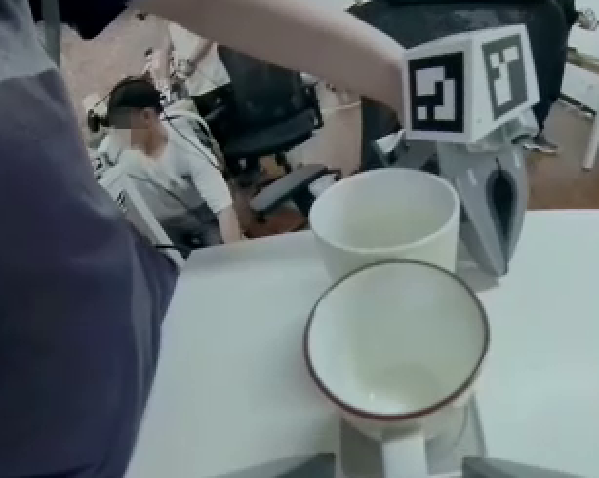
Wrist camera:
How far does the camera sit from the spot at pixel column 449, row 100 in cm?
Approx. 17 cm
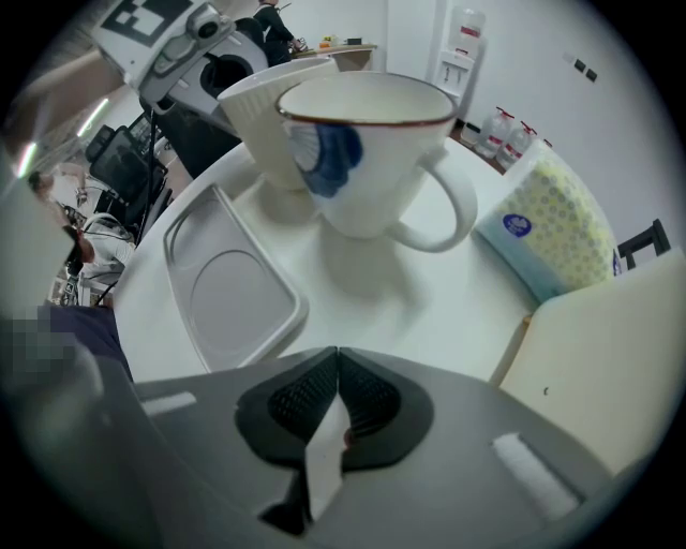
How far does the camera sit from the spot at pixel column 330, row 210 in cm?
Approx. 9 cm
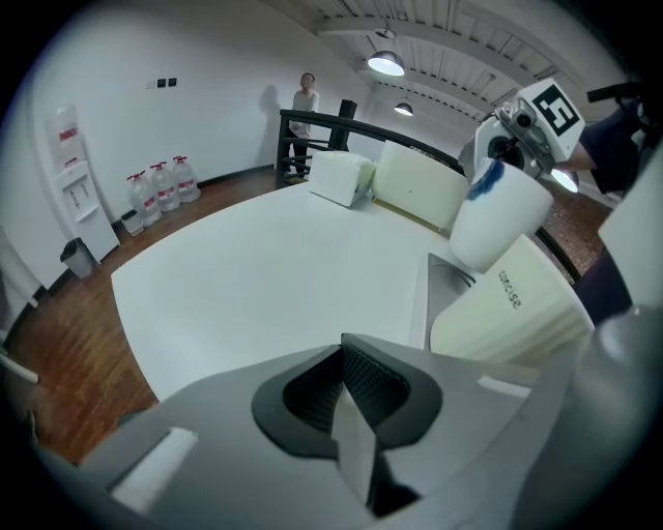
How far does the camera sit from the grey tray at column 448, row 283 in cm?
Approx. 17 cm
